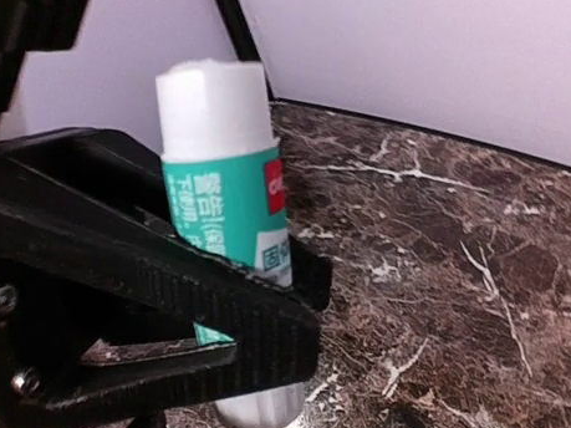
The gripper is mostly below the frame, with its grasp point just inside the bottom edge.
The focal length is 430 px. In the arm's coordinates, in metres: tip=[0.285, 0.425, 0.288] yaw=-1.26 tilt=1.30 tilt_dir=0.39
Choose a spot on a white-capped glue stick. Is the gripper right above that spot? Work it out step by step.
White-capped glue stick: pixel (223, 166)
Spot straight below the gripper: (274, 423)
Offset right in the picture ≈ 0.005 m, after correcting for the viewing angle (in raw pixels, the point is left of the landing spot)
Offset up in the picture ≈ 0.029 m
Picture right, in the arm's axes = (cos(yaw), sin(yaw)) = (cos(-1.26), sin(-1.26)) = (0.306, -0.952)
Picture up, in the arm's axes = (-sin(yaw), cos(yaw)) = (0.952, 0.306)
Move = offset right × picture right + offset up × picture up = 0.005 × (0.306, -0.952) + 0.029 × (0.952, 0.306) = (0.029, 0.004) m
New position = tip + move = (0.285, 0.425) + (0.029, 0.004) = (0.314, 0.429) m
Length of the move = √(0.029² + 0.004²) = 0.029 m
Lined up (within 0.02 m)? 0.029 ≥ 0.02, so no
